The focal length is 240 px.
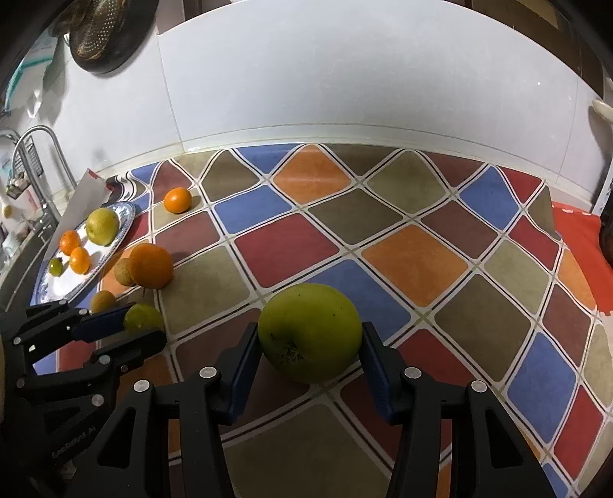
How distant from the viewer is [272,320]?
0.334ft

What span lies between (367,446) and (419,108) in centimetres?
31.0

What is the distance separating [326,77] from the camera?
0.203 meters

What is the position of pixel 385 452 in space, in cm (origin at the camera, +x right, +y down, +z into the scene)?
(3.9, 9.6, 8.7)

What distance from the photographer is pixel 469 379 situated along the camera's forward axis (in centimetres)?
10.5

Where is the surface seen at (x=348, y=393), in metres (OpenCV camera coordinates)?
(0.021, 0.070, 0.113)

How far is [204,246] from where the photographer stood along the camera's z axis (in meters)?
0.203

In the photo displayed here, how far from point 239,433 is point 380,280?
135 millimetres

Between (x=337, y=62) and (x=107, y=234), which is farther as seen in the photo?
(x=107, y=234)

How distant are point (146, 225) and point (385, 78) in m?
0.330

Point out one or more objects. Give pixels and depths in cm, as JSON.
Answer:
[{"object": "big green apple", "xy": [309, 333], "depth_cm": 9.3}, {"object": "worktop", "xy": [413, 264], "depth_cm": 17.1}]

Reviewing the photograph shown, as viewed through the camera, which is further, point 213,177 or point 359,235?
point 213,177

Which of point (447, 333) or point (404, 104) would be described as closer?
point (447, 333)

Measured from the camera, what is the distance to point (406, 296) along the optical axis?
15.2 cm

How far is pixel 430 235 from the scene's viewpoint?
0.627 ft

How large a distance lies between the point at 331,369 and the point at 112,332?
14.8cm

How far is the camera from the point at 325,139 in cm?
24.8

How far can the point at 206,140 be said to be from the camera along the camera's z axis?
0.279 meters
